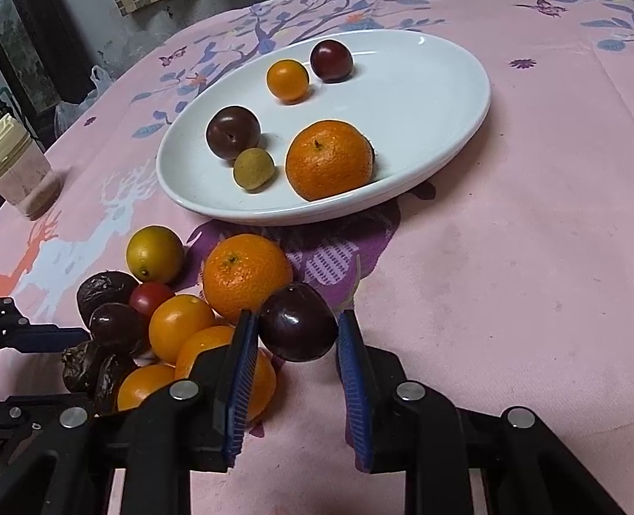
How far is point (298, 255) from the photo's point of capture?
0.209 metres

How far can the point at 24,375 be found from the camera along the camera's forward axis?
208 mm

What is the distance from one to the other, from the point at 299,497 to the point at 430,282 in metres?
0.114

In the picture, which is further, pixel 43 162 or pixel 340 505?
pixel 43 162

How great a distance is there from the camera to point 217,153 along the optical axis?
0.262 meters

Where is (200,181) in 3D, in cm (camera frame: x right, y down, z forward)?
(-8.8, -5.7, 26.6)

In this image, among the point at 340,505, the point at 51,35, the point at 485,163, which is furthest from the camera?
the point at 51,35

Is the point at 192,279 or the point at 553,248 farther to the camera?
the point at 192,279

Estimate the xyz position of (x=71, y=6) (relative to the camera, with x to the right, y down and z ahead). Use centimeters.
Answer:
(-111.8, -112.3, 111.5)

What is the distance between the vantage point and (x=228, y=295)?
0.168 m

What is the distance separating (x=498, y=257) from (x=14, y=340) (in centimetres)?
28.9

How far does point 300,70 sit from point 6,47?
1.913m

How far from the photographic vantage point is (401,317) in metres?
0.167

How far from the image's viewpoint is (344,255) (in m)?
0.197

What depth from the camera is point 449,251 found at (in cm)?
18.0

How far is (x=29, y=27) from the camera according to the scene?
1.001 meters

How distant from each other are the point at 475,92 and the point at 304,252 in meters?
0.155

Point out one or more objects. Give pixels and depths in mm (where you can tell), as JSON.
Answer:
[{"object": "dark plum", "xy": [298, 322], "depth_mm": 124}, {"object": "dark cabinet", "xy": [6, 17]}, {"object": "lidded cup", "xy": [17, 172], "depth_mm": 320}, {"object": "white oval plate", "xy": [446, 82], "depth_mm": 252}]
